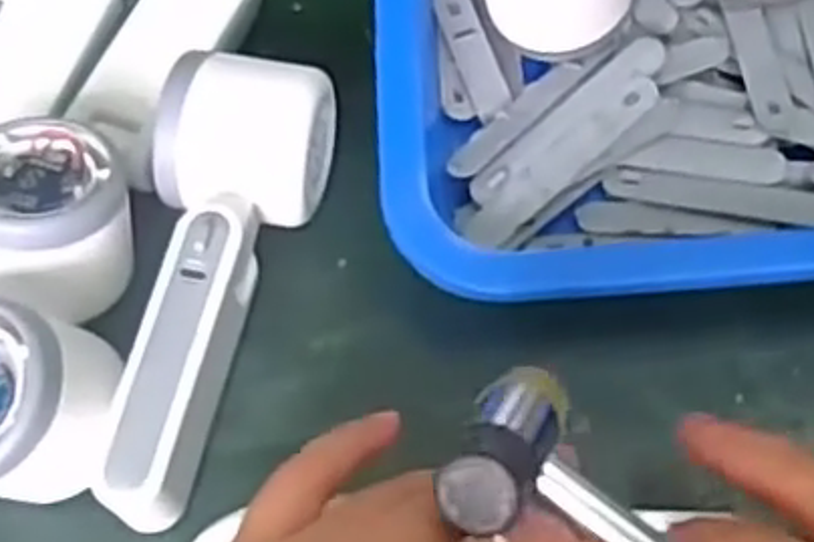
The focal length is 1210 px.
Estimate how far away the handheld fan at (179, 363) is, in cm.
40.9
